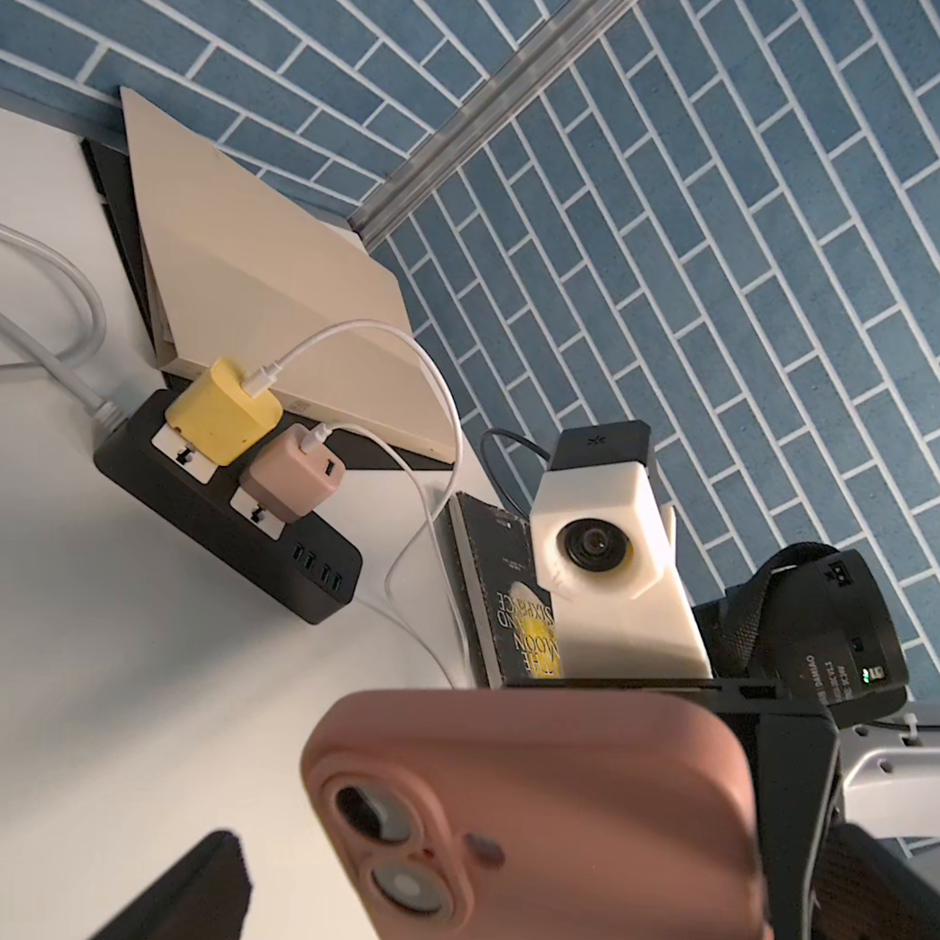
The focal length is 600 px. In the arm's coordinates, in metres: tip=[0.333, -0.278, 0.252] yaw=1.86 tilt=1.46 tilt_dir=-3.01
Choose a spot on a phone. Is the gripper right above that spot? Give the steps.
Phone: pixel (536, 824)
Where the gripper would land: (386, 890)
Error right in the image ≈ -0.006 m, after correcting for the viewing angle (in raw pixels, the point is right of the landing spot)
Error up in the image ≈ -0.001 m
Image right, in the arm's axes = (cos(yaw), sin(yaw)) = (cos(1.86), sin(1.86)) = (-0.285, 0.958)
Image up, in the arm's axes = (-sin(yaw), cos(yaw)) = (-0.958, -0.285)
Move = error right * image right + error up * image up = -0.006 * (-0.285, 0.958) + (-0.001) * (-0.958, -0.285) = (0.003, -0.005) m
Goal = tip + move = (0.333, -0.278) + (0.003, -0.005) = (0.336, -0.283) m
Length of the move = sqrt(0.003^2 + (-0.005)^2) = 0.006 m
Lined up (within 0.02 m)? 0.006 < 0.02, so yes
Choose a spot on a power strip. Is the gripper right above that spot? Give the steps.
Power strip: pixel (298, 560)
Where the gripper would land: (386, 890)
Error right in the image ≈ 0.038 m, after correcting for the viewing angle (in raw pixels, the point is left of the landing spot)
Error up in the image ≈ 0.222 m
Image right, in the arm's axes = (cos(yaw), sin(yaw)) = (cos(1.86), sin(1.86)) = (-0.285, 0.958)
Image up, in the arm's axes = (-sin(yaw), cos(yaw)) = (-0.958, -0.285)
Move = error right * image right + error up * image up = 0.038 * (-0.285, 0.958) + 0.222 * (-0.958, -0.285) = (-0.224, -0.027) m
Goal = tip + move = (0.333, -0.278) + (-0.224, -0.027) = (0.109, -0.305) m
Length of the move = sqrt((-0.224)^2 + (-0.027)^2) = 0.226 m
Lined up (within 0.02 m)? 0.226 >= 0.02, so no
